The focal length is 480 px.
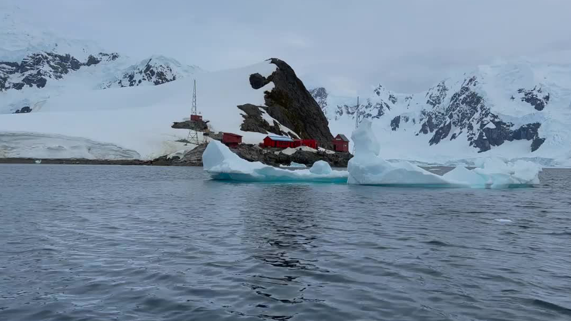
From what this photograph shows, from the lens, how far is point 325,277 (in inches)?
456

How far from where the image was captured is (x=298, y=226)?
19.8 meters

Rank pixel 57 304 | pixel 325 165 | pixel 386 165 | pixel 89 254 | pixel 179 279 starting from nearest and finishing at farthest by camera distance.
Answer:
pixel 57 304
pixel 179 279
pixel 89 254
pixel 386 165
pixel 325 165

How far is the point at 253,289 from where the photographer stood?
10.4 metres

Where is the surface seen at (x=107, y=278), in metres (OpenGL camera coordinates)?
(-4.17, -2.76, -11.12)

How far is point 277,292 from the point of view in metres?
10.3

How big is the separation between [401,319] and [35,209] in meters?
21.5

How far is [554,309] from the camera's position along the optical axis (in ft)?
30.1

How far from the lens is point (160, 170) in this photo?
74.7m

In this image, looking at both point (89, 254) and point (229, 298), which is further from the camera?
point (89, 254)

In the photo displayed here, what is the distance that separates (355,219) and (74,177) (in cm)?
4021

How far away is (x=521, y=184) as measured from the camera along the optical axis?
4919 centimetres

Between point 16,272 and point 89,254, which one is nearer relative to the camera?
point 16,272

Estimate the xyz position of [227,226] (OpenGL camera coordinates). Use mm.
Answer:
(-2378, -2711, -19444)

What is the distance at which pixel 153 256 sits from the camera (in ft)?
44.6

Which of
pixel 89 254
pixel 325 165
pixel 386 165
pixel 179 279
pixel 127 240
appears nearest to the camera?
pixel 179 279

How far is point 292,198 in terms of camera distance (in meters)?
32.8

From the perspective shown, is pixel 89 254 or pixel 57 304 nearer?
pixel 57 304

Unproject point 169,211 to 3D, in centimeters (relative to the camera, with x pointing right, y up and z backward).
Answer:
(-601, -263, -2464)

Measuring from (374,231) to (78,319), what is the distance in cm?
1260

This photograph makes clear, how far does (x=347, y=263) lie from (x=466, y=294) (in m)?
3.58

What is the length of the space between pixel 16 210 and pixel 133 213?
5859 millimetres

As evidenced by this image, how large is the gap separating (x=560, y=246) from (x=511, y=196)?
70.1 ft
